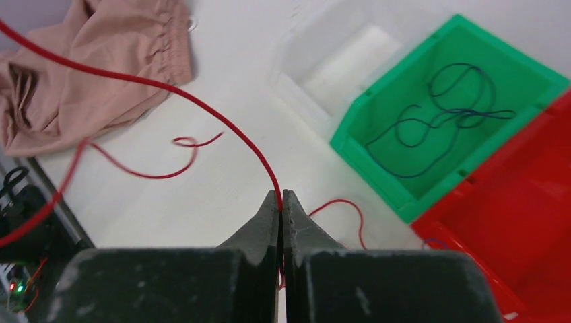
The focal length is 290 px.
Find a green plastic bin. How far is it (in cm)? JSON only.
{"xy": [528, 85], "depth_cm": 26.9}
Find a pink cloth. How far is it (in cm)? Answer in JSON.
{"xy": [124, 36], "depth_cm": 43.7}
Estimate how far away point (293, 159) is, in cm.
37.3
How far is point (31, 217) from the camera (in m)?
0.421
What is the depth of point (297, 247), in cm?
7.7
